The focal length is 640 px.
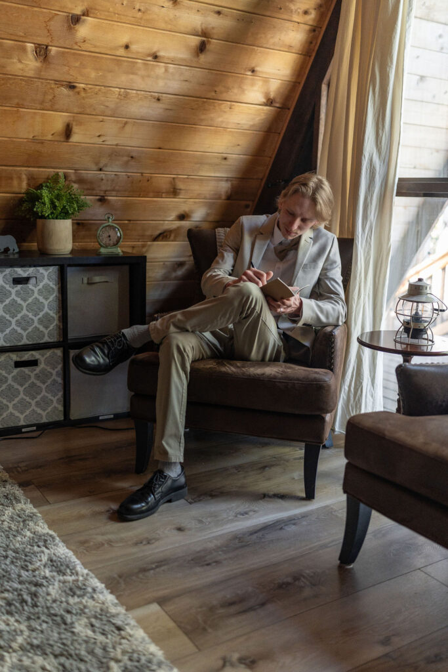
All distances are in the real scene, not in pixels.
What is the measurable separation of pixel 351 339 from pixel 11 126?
1.69m

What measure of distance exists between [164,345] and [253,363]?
334mm

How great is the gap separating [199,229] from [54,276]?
706 millimetres

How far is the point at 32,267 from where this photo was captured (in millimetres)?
2668

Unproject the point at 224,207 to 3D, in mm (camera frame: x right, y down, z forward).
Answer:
(0, -678, 3344)

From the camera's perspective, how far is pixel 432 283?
10.7ft

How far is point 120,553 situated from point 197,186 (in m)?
1.90

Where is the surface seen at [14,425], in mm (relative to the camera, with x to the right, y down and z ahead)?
(-903, 387, 2744)

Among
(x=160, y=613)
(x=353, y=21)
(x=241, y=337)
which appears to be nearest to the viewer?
(x=160, y=613)

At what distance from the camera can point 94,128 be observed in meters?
2.72

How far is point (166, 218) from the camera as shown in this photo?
318 cm

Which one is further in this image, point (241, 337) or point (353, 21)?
point (353, 21)

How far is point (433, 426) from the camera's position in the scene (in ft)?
5.43

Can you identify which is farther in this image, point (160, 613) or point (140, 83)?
point (140, 83)

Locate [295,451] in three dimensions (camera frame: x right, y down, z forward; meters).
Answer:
(0.30, 0.49, 2.71)

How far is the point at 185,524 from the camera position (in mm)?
2049

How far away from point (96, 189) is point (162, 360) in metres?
1.12

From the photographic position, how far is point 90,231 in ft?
10.1

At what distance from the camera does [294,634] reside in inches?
60.4

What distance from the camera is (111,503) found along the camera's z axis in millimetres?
2166

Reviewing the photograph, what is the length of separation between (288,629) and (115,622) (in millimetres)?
423

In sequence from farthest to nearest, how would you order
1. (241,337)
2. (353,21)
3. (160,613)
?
1. (353,21)
2. (241,337)
3. (160,613)

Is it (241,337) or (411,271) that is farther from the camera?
(411,271)
